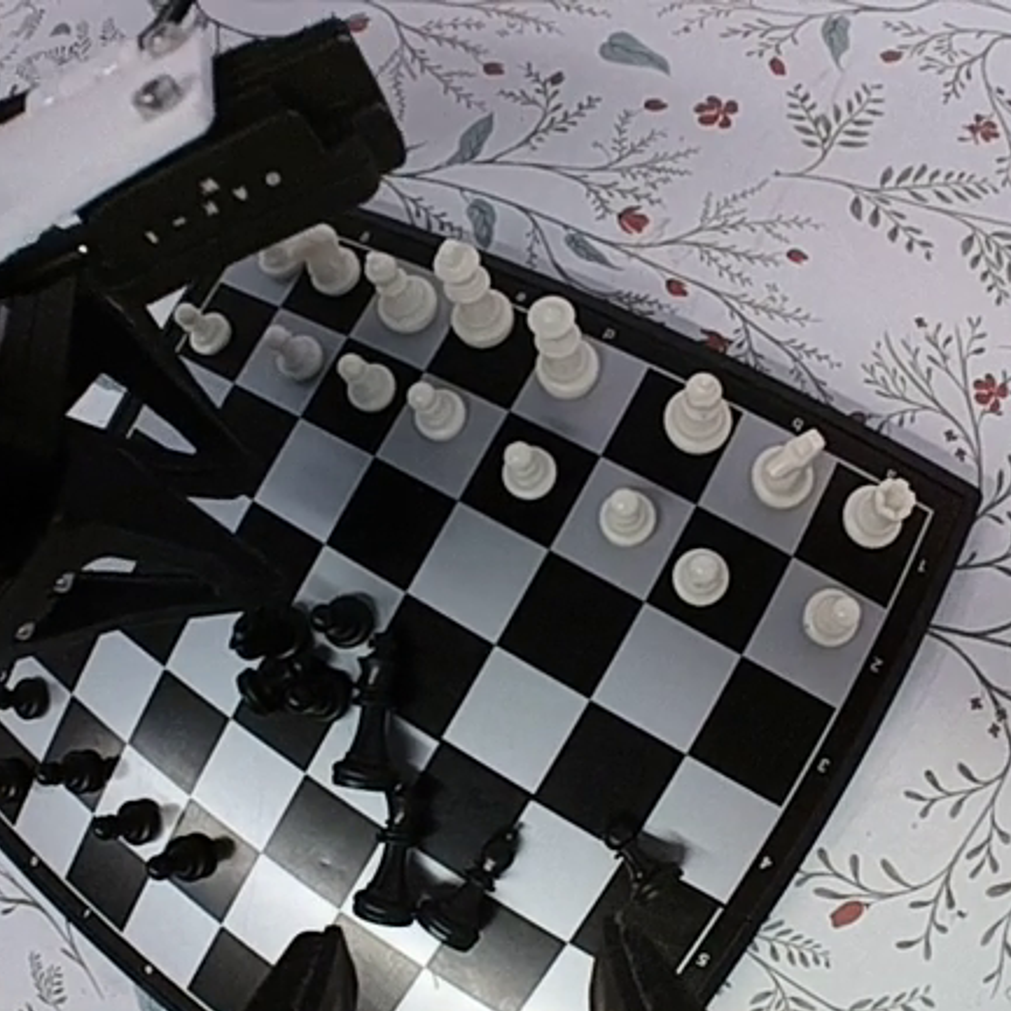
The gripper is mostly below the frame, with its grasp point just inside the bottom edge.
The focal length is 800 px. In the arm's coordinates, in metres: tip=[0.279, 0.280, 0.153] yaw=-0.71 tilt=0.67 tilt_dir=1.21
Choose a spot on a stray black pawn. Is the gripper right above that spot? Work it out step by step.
Stray black pawn: pixel (134, 823)
Where the gripper would land: (584, 821)
Offset right in the picture ~ -0.148 m
Offset up in the picture ~ -0.007 m
Picture right, in the arm's axes = (cos(yaw), sin(yaw)) = (cos(-0.71), sin(-0.71)) = (0.758, -0.652)
Picture up, in the arm's axes = (-sin(yaw), cos(yaw)) = (0.652, 0.758)
Move = offset right * picture right + offset up * picture up = -0.148 * (0.758, -0.652) + (-0.007) * (0.652, 0.758) = (-0.117, 0.091) m
New position = tip + move = (0.279, 0.280) + (-0.117, 0.091) = (0.162, 0.371) m
Length of the move = sqrt((-0.117)**2 + 0.091**2) = 0.148 m
Lined up (within 0.02 m)? 0.148 >= 0.02, so no
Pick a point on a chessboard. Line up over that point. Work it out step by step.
Chessboard: pixel (575, 699)
Where the gripper would land: (584, 821)
Offset right in the picture ~ -0.002 m
Offset up in the picture ~ 0.034 m
Picture right, in the arm's axes = (cos(yaw), sin(yaw)) = (cos(-0.71), sin(-0.71)) = (0.758, -0.652)
Picture up, in the arm's axes = (-sin(yaw), cos(yaw)) = (0.652, 0.758)
Move = offset right * picture right + offset up * picture up = -0.002 * (0.758, -0.652) + 0.034 * (0.652, 0.758) = (0.021, 0.027) m
New position = tip + move = (0.279, 0.280) + (0.021, 0.027) = (0.300, 0.307) m
Length of the move = sqrt(0.021**2 + 0.027**2) = 0.034 m
Lined up already (within 0.02 m)? 0.034 >= 0.02, so no
